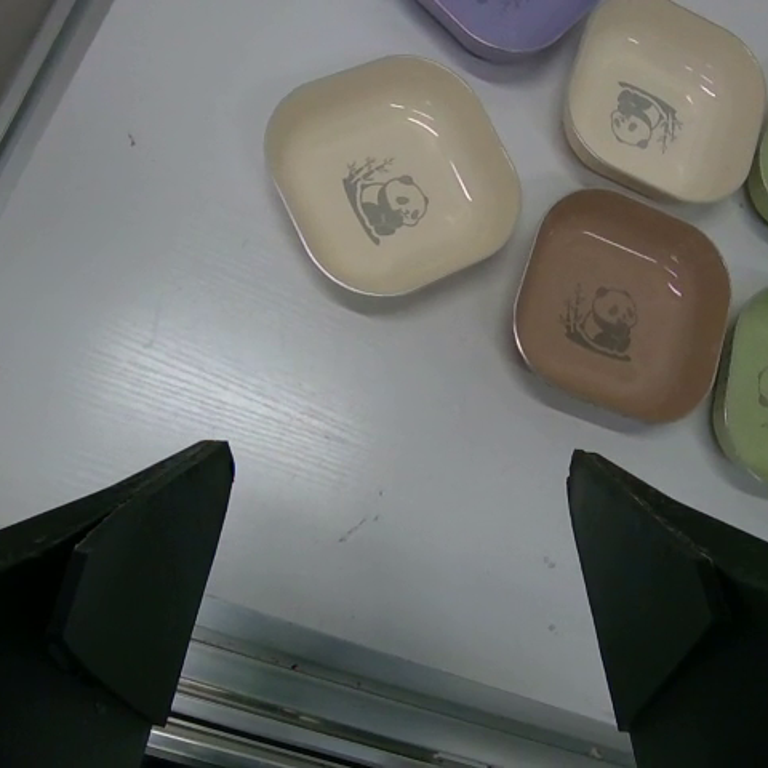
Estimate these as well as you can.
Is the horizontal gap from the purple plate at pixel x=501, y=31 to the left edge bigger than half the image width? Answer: yes
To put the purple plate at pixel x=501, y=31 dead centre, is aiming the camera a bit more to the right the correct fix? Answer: yes
